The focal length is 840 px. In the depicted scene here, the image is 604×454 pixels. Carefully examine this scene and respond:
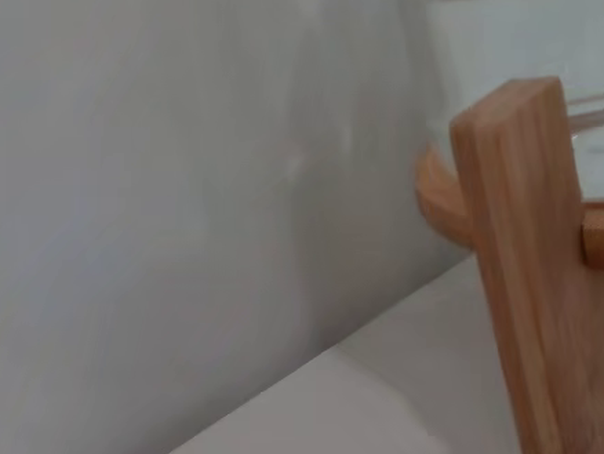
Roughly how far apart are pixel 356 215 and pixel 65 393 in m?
0.157

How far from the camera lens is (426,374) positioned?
1.160 ft

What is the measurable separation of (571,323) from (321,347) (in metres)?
0.205

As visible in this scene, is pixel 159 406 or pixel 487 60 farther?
pixel 159 406

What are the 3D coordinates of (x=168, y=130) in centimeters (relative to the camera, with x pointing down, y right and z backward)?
(-3.9, -5.3, -33.7)

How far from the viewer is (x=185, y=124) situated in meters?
0.342

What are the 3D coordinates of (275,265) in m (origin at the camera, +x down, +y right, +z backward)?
(0.018, -0.012, -0.382)

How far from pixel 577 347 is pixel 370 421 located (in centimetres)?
13.4

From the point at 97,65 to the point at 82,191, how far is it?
0.155ft

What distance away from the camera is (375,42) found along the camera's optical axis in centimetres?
39.8

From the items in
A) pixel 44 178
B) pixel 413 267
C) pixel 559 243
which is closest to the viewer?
pixel 559 243

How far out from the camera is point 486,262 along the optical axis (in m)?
0.203

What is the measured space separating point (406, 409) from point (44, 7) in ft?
0.665

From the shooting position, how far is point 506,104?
193mm

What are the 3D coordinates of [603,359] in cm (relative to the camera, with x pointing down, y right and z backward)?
(3.6, 8.2, -22.8)

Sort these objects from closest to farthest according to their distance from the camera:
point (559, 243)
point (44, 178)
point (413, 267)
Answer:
point (559, 243) → point (44, 178) → point (413, 267)

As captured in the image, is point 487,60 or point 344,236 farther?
point 344,236

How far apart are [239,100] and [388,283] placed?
0.430 feet

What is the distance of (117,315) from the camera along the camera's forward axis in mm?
337

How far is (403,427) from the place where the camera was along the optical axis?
326 millimetres

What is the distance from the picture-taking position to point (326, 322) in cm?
40.6

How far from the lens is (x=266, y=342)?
1.266ft

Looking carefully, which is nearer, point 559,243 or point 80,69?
point 559,243
